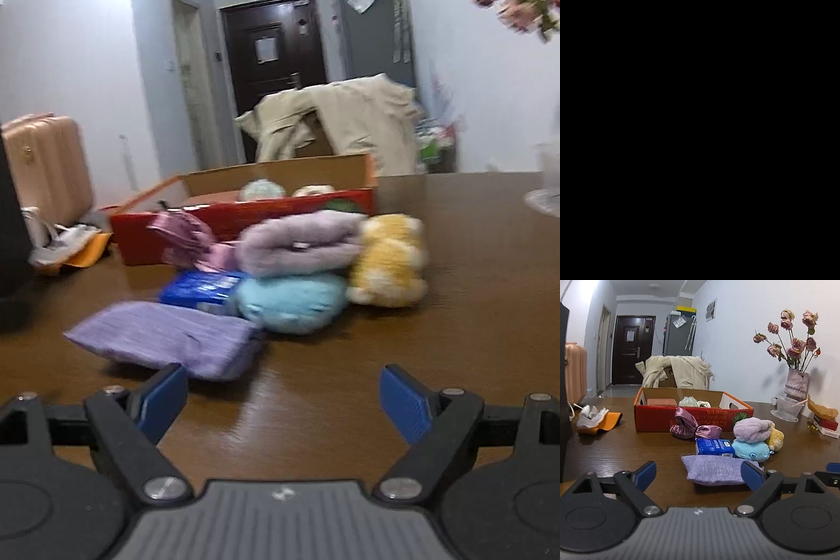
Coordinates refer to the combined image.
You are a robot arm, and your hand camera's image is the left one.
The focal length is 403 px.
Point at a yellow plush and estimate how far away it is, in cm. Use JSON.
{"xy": [389, 259], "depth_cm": 30.7}
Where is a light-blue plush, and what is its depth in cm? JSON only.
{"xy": [291, 303], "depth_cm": 29.8}
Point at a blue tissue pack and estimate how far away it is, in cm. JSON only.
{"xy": [202, 290], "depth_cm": 34.8}
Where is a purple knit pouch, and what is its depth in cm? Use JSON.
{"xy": [164, 338], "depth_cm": 27.7}
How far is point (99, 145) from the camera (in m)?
2.818
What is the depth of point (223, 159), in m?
4.290
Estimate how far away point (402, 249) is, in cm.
31.1
